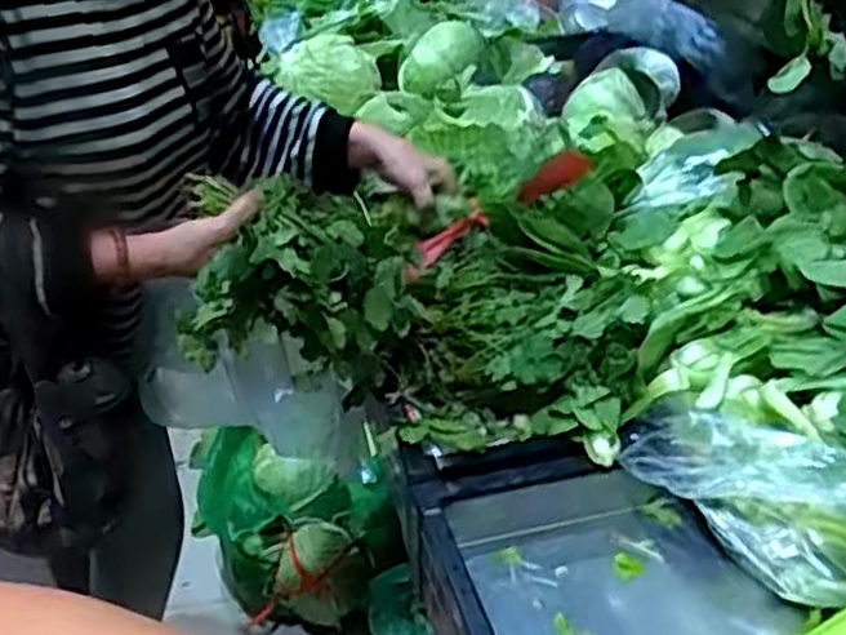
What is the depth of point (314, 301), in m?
0.791
